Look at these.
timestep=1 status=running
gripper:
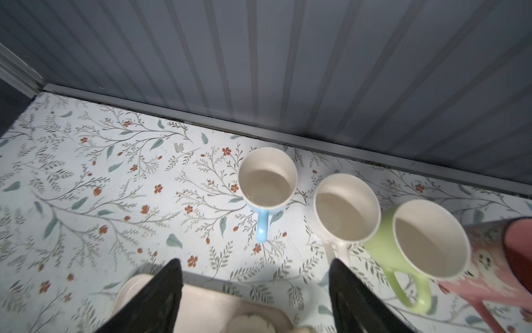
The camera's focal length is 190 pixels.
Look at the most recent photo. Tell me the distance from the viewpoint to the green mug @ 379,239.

It's roughly 24.9 centimeters from the lens.

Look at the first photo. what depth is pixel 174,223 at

It's 32.7 centimeters away.

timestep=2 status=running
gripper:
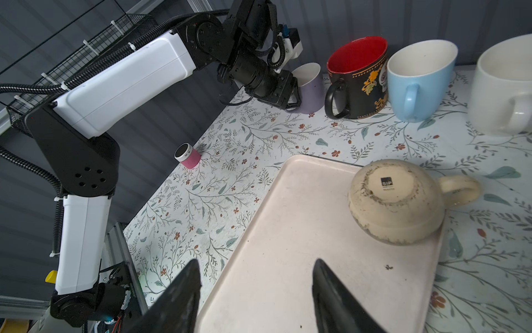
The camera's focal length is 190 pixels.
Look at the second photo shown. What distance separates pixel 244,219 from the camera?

Around 40.5 centimeters.

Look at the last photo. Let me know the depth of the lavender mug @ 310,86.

The lavender mug @ 310,86 sits about 42.5 centimeters away.

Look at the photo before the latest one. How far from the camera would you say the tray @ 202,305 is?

27.5 centimeters, roughly.

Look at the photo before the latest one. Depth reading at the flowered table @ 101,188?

It's about 35.7 centimeters away.

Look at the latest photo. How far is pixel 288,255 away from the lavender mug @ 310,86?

Around 33.4 centimeters.

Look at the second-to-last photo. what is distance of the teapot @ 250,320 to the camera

23.5 centimeters, roughly.

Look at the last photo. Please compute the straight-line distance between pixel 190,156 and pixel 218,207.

About 21.4 centimeters apart.

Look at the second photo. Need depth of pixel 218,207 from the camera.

It's about 46.2 centimeters away.

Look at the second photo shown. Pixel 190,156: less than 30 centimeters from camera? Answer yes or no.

no

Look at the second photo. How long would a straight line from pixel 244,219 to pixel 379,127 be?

The distance is about 32.9 centimeters.

